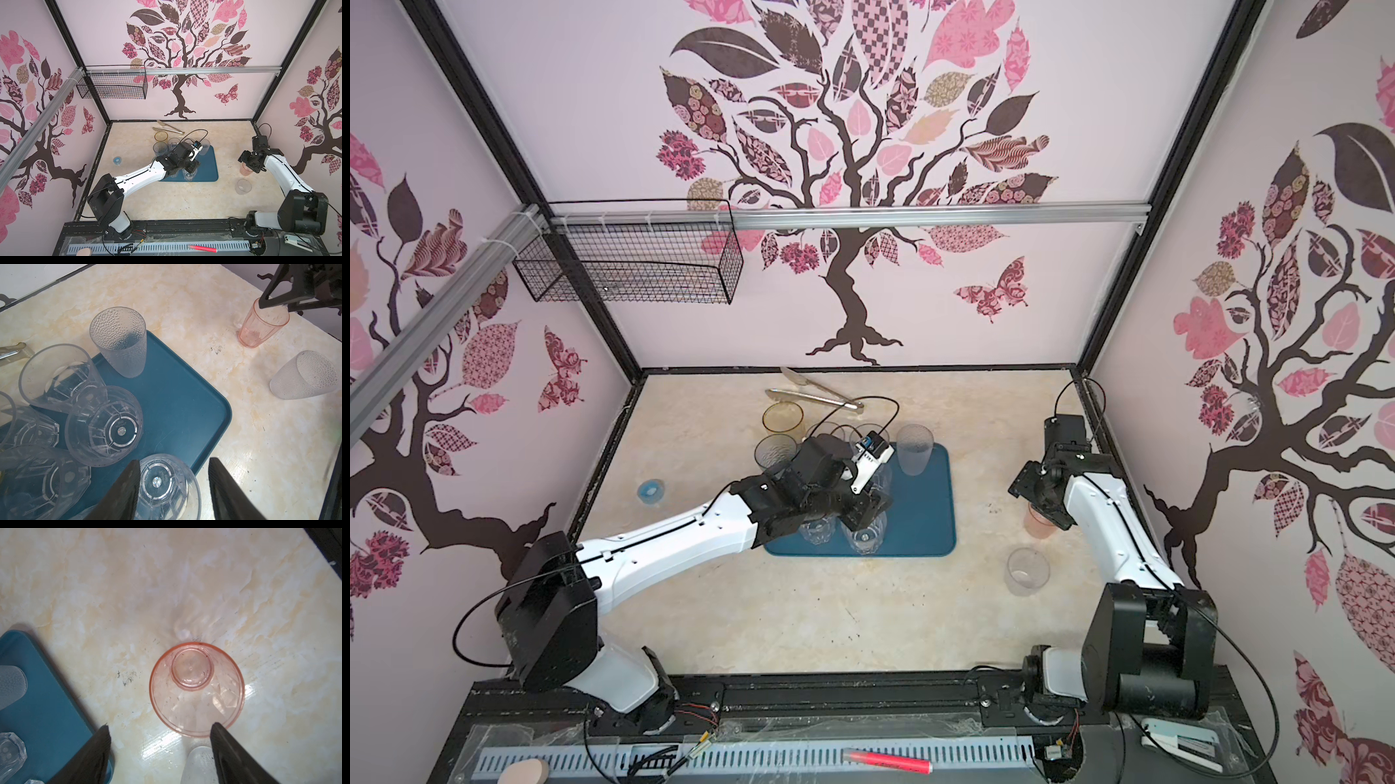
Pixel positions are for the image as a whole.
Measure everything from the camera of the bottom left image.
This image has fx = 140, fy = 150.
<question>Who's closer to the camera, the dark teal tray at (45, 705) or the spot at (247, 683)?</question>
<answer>the spot at (247, 683)</answer>
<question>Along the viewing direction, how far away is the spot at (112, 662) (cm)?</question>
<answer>20.2 centimetres</answer>
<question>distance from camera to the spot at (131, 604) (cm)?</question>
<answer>18.7 centimetres</answer>
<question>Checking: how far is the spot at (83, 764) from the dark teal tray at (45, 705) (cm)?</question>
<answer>22.6 centimetres</answer>
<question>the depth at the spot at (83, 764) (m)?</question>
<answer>0.064 metres</answer>
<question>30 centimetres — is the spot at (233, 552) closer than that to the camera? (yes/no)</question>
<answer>yes</answer>
